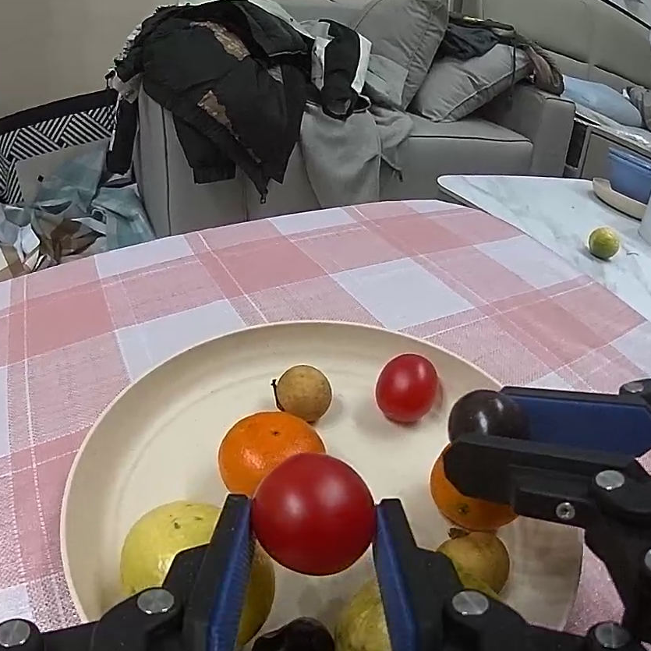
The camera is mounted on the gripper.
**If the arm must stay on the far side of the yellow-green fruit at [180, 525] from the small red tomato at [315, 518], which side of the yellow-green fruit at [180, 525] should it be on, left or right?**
Left.

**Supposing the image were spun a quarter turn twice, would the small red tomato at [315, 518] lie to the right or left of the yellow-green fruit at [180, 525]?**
Left.

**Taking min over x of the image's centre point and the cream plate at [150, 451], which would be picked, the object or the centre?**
The object.

